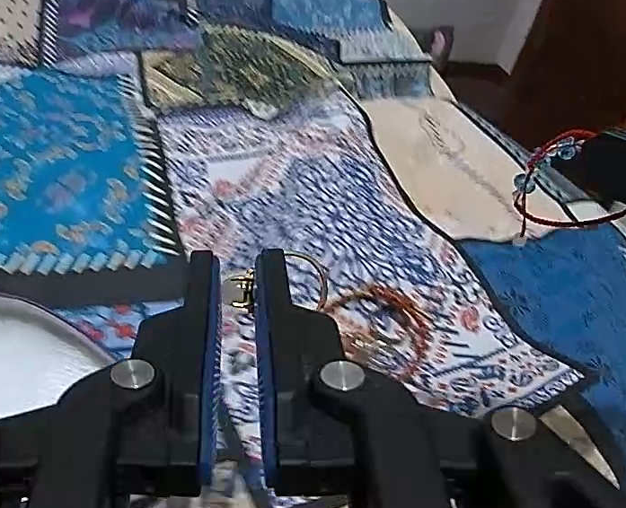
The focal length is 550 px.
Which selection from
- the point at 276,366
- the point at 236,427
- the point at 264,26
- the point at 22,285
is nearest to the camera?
the point at 276,366

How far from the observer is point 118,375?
81 millimetres

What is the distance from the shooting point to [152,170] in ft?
1.167

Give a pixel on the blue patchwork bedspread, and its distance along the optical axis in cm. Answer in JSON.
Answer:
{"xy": [24, 170], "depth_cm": 31.9}

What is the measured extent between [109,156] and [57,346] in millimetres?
167

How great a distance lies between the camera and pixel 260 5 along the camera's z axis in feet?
2.421

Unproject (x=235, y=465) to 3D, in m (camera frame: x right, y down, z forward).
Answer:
(-0.027, 0.084, 0.204)

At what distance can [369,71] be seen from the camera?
2.284ft

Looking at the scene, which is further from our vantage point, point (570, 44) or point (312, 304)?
point (570, 44)

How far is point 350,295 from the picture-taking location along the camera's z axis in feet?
0.936

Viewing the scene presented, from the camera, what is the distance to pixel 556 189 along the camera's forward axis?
47.5cm

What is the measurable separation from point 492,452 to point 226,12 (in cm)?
74.4

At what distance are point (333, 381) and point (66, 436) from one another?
4.0 cm

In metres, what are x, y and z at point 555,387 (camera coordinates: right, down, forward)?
(0.120, 0.071, 0.251)

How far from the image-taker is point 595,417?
0.232m

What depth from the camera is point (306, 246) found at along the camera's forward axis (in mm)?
299

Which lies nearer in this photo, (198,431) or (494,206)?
(198,431)

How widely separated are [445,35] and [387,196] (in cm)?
155.1
